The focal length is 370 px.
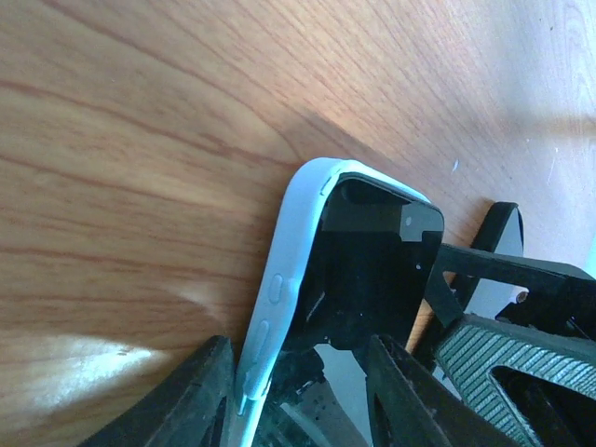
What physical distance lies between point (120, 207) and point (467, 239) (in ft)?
0.625

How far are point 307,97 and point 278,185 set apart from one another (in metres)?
0.025

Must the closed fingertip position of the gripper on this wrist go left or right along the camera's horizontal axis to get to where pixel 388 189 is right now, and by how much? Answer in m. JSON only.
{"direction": "right", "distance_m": 0.025}

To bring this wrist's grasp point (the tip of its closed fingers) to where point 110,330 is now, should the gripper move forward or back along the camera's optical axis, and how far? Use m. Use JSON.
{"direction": "back", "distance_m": 0.021}

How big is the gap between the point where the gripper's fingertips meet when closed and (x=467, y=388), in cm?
4.9

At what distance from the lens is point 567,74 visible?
0.914 ft

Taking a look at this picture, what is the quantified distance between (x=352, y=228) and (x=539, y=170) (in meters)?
0.263

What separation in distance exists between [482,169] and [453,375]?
13.5 centimetres

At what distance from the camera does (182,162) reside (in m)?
0.077

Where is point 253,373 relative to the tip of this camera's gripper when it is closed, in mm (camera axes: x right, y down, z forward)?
(-11, 1, -8)

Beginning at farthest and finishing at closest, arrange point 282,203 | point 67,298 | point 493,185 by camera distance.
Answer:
point 493,185 → point 282,203 → point 67,298

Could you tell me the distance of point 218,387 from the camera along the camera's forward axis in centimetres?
8.1

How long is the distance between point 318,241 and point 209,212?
2.8cm

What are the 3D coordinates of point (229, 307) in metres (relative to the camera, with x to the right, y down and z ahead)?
(-0.017, 0.022, 0.095)

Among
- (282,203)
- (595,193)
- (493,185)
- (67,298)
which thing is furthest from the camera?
(595,193)

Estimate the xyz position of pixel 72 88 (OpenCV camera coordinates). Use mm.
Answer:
(-37, -23, 60)

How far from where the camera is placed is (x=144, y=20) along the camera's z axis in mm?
65

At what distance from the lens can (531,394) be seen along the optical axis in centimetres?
11.0

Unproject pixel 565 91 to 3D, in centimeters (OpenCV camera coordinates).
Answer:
(21.7, -10.7, 28.9)

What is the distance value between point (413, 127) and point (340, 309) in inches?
3.04

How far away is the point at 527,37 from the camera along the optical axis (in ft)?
0.663

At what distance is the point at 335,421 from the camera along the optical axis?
0.115m

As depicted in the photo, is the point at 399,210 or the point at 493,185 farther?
the point at 493,185

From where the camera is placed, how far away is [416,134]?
14.1 centimetres

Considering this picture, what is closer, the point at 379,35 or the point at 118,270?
the point at 118,270

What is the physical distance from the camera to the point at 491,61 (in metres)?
0.175
